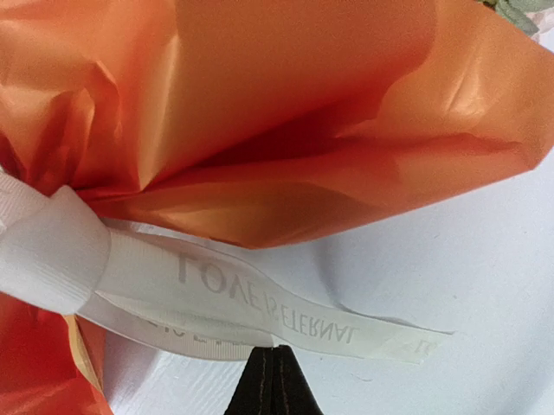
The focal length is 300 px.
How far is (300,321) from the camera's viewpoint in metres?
0.140

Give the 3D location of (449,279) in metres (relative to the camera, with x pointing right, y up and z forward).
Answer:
(0.106, -0.042, 0.151)

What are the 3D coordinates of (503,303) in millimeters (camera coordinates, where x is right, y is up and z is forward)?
(165, -68, 160)

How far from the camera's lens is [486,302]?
157mm

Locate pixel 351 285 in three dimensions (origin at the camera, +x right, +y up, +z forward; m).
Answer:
(0.041, -0.039, 0.144)

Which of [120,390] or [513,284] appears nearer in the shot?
[120,390]

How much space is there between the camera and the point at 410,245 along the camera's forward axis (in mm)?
146

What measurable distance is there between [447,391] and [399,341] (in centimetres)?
7.5

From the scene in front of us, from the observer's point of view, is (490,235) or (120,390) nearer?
(120,390)

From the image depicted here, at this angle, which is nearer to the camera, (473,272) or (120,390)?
(120,390)

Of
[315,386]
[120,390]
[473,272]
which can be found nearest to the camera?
[315,386]

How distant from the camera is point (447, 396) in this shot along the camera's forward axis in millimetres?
160

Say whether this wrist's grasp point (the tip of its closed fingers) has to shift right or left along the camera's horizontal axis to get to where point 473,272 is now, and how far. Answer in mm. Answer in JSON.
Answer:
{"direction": "right", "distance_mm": 124}

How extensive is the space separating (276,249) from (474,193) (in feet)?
0.404

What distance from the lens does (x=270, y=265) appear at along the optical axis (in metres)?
0.138

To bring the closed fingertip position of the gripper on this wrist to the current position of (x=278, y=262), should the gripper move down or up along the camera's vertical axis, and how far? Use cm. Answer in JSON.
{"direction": "up", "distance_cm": 2.6}

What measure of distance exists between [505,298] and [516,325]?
3.6cm

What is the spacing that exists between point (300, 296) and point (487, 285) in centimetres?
12.9

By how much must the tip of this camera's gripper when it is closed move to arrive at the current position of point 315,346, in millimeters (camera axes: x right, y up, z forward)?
(21, -21, 49)

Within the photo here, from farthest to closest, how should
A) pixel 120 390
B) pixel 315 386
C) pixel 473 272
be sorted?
pixel 473 272 > pixel 120 390 > pixel 315 386

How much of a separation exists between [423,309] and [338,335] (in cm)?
5.4

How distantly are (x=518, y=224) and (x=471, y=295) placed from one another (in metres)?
0.063

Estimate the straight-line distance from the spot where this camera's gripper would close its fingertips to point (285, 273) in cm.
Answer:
5.0

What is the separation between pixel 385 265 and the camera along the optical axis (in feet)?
0.477

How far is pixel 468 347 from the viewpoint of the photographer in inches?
6.23

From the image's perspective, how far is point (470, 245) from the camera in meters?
0.152

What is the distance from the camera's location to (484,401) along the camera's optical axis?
16.7 cm
